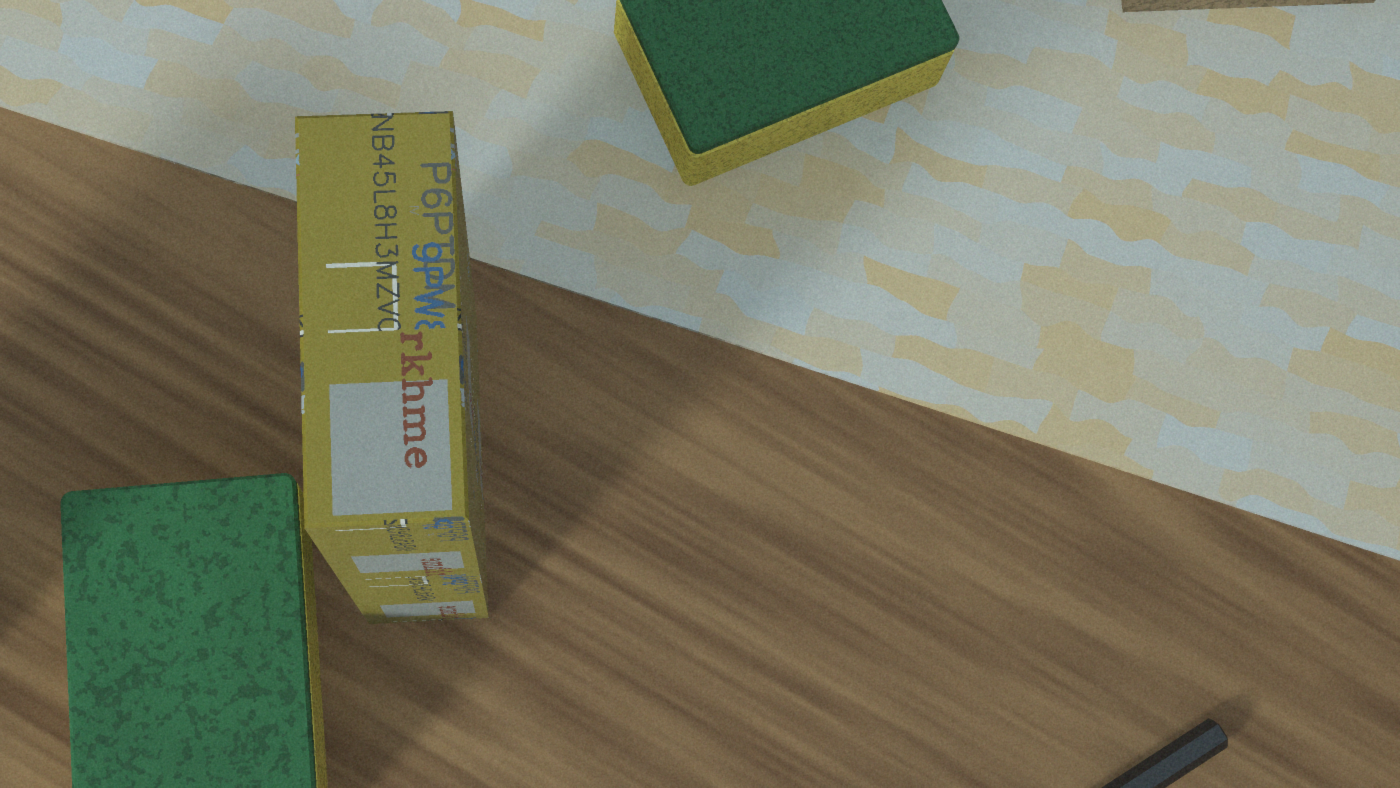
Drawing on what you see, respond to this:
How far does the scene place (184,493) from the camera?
603 mm

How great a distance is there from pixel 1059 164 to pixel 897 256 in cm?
5.9

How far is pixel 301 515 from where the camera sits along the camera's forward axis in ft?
2.017

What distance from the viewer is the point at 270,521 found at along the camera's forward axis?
23.74 inches

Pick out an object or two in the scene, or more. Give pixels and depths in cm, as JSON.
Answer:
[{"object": "box", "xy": [390, 365], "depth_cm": 47.1}]

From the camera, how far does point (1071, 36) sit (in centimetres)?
69.0

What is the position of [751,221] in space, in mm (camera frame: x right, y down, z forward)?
(16, -52, 670)

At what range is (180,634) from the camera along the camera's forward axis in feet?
1.951

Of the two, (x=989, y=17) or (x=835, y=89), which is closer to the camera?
(x=835, y=89)

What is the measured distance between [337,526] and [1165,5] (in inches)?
13.70

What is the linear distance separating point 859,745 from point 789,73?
0.640ft

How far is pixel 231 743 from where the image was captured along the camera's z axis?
59.0 centimetres

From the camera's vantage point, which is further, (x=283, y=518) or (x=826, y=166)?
(x=826, y=166)

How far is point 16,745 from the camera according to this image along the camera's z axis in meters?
0.624

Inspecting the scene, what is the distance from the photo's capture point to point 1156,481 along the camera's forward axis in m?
0.663

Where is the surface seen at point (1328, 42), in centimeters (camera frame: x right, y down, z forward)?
(19.7, -11.0, 69.5)

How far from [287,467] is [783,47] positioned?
189 mm

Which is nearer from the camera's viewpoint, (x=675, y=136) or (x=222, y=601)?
(x=222, y=601)
